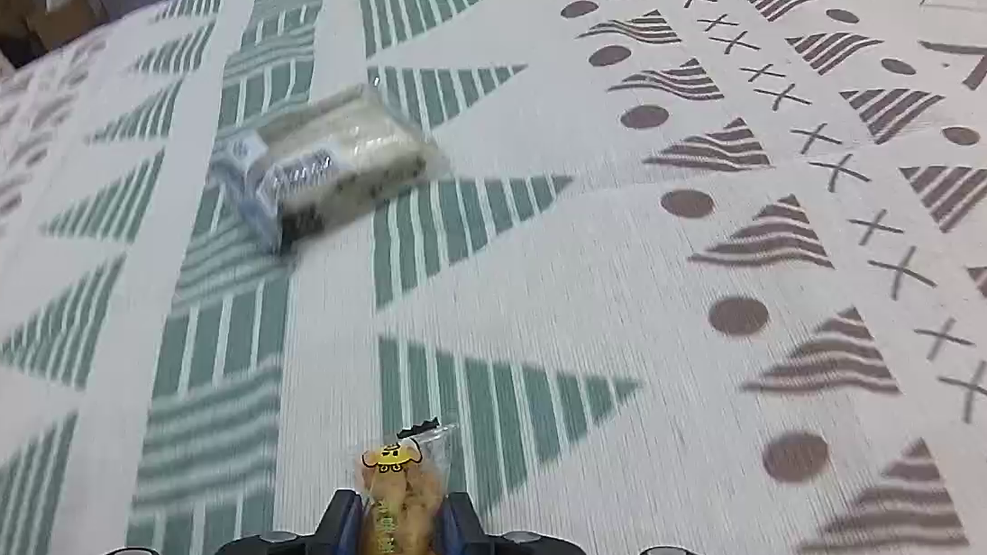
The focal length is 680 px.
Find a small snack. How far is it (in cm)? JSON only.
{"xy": [321, 165], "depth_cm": 23.0}
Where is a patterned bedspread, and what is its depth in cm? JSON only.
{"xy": [752, 275], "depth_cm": 17.8}
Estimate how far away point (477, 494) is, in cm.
16.4
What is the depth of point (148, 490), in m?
0.19
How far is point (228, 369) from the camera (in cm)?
21.4
